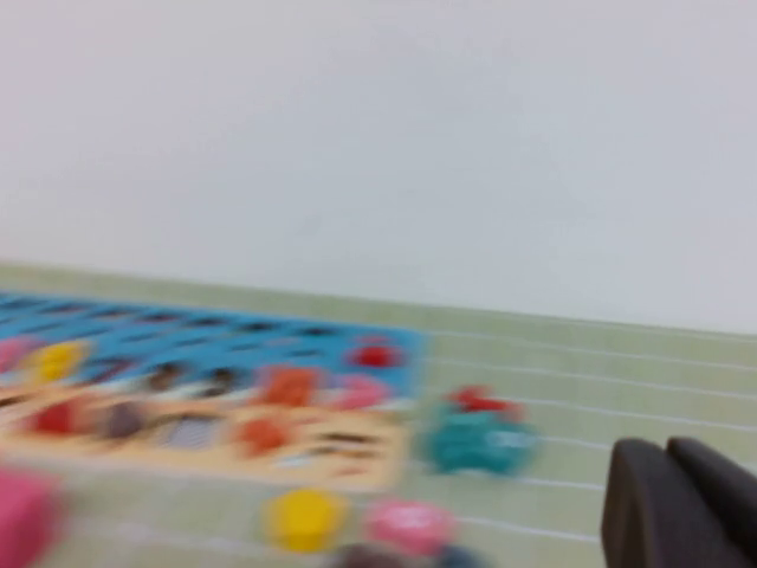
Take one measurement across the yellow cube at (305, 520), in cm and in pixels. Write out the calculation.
Actual span: about 3.5 cm
Edges: (269, 520), (342, 520)
Span in the image = 342 - 269 = 73 px
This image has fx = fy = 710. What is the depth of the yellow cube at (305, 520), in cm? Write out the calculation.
Distance = focal length * actual span / span in the image = 710 * 3.5 / 73 = 34.0 cm
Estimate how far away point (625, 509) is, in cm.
10.2
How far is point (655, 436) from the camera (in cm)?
42.3
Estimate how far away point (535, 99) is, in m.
0.48
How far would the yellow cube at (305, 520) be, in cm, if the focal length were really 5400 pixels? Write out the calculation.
Distance = focal length * actual span / span in the image = 5400 * 3.5 / 73 = 258.9 cm
